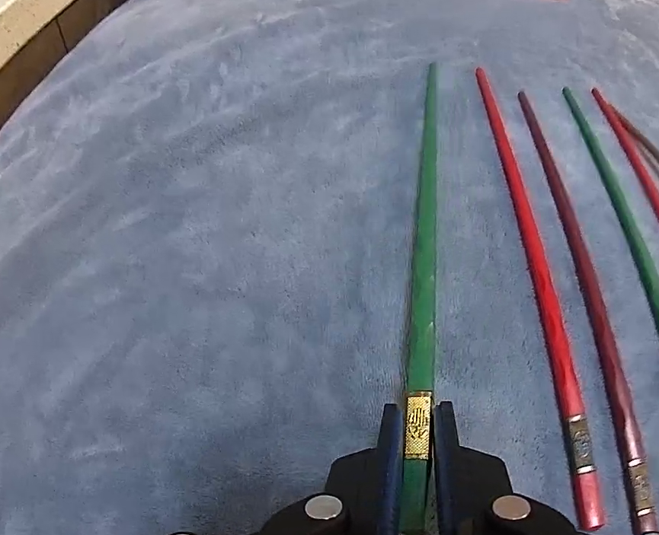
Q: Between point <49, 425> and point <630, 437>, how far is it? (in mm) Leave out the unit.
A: 212
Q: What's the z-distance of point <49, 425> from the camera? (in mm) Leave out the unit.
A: 148
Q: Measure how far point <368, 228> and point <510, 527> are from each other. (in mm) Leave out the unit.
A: 138
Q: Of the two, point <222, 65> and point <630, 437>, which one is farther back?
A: point <222, 65>
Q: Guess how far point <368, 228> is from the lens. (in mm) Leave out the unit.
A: 187
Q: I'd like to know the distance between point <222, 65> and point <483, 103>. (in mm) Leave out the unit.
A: 153
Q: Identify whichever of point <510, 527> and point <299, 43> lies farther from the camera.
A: point <299, 43>
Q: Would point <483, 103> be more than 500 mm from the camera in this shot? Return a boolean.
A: False
